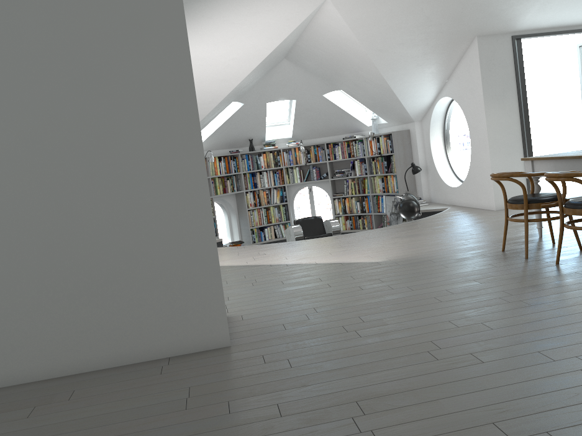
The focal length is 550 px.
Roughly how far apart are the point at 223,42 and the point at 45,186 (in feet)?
13.4

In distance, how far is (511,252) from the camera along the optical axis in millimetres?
4933

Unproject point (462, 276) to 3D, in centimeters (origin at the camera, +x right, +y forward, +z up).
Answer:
(133, 428, -46)

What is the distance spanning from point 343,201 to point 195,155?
8351 millimetres

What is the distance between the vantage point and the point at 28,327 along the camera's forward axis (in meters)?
3.18

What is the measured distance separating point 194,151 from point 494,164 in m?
5.64

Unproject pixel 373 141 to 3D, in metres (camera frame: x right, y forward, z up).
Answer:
(1.62, 10.71, 1.51)

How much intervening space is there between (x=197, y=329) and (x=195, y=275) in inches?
12.8

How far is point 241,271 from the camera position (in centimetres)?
567

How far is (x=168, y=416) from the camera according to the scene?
2509mm

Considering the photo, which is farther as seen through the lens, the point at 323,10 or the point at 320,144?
the point at 320,144

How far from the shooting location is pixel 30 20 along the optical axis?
3039mm

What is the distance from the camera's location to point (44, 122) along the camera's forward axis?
3.10m

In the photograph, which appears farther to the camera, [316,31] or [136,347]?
[316,31]

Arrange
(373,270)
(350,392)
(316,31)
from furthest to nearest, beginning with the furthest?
(316,31) > (373,270) > (350,392)

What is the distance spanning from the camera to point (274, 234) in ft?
38.4

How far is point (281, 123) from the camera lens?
11621 mm

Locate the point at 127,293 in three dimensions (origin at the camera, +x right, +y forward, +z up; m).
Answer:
(-0.96, 3.25, -0.44)

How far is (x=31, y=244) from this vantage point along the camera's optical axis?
10.3 ft

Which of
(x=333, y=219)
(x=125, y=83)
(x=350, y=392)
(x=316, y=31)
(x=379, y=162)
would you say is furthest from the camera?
(x=379, y=162)

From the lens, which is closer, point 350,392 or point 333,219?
point 350,392

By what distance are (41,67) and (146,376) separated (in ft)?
5.95

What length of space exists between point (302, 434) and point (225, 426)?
355 mm
